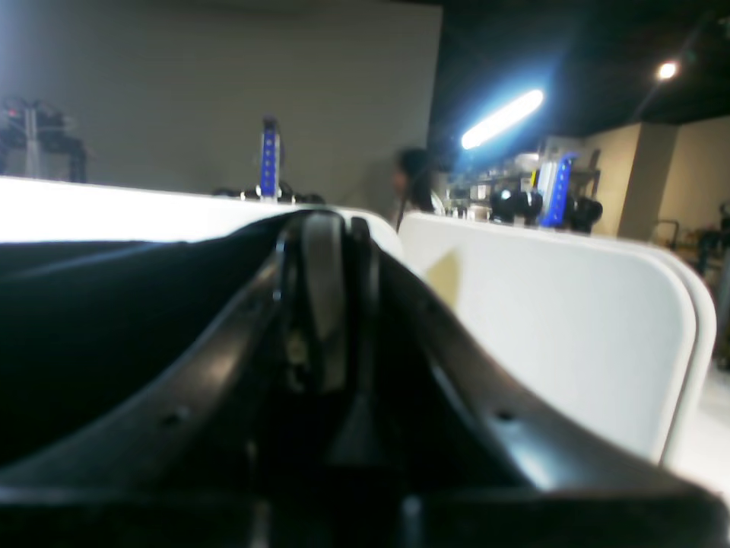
<question>Does the spot at pixel 132,74 lie beyond 4 m of the camera?</question>
<answer>Nope.</answer>
<question>Quick one: depth of the spot at pixel 671,230?</question>
<answer>~4.40 m.</answer>
<question>Verify: the spot at pixel 441,46 has smaller depth from the camera than the spot at pixel 92,27.</question>
<answer>Nope.</answer>
<question>Order the spot at pixel 228,148 and the spot at pixel 660,141 by distance to the camera: which is closest?</question>
<answer>The spot at pixel 228,148.</answer>
